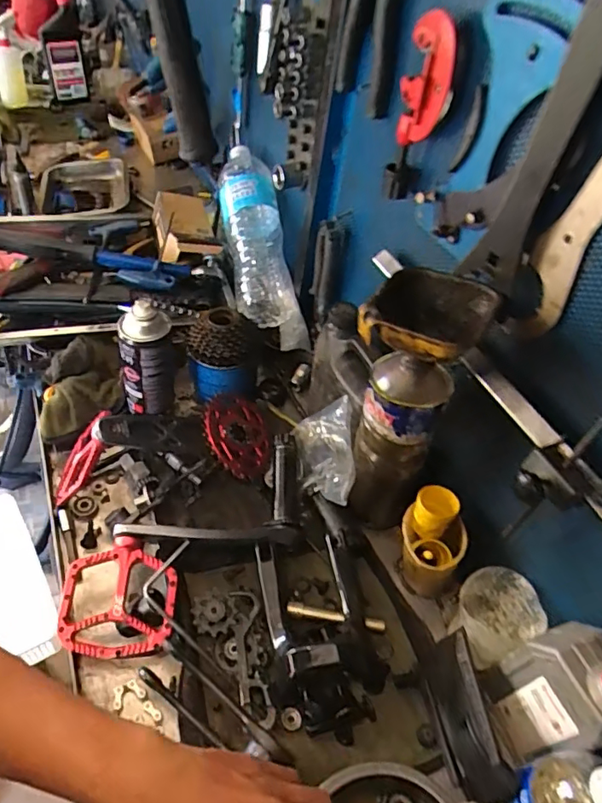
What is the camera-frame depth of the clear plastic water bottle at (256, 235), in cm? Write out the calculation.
Edges: (237, 145), (271, 327)
Actual size across the line of sight ≈ 29.3 cm
Size in pixels = sqrt((271 - 237)^2 + (327 - 145)^2) = 185 px
Focal length ≈ 530 px
Distance from the camera = focal length * actual size / size in pixels = 530 * 29.3 / 185 = 83.9 cm
